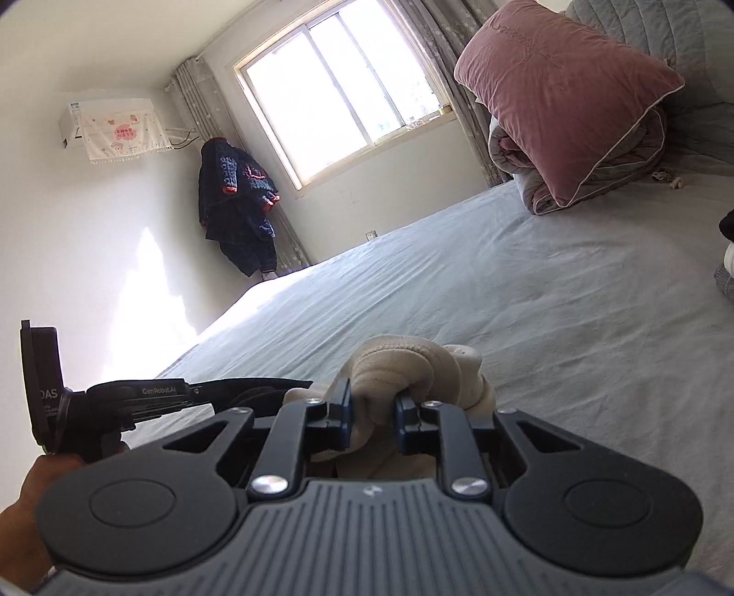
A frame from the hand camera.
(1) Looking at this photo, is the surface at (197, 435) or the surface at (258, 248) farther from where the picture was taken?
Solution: surface at (258, 248)
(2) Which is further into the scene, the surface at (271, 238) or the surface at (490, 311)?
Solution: surface at (271, 238)
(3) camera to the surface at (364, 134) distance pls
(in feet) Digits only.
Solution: 8.0
